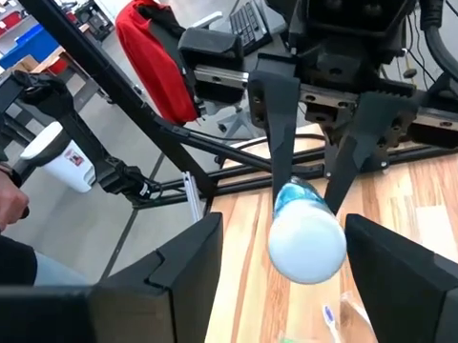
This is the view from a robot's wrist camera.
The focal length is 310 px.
Which has more distance from the camera: the toothbrush at (327,313) or the white cap at (306,243)?
The toothbrush

Check whether the width of the white cap at (306,243) is under 0.4 inches. Return a boolean.
False

